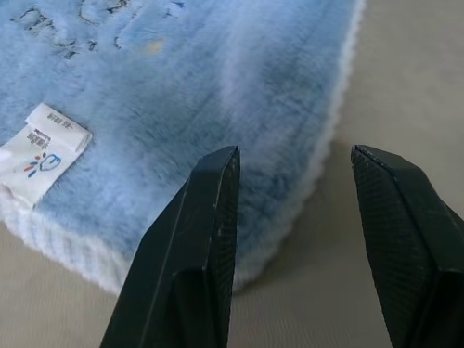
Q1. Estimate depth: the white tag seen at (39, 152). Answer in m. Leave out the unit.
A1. 0.112

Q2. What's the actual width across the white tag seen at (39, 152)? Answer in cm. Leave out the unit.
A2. 2.6

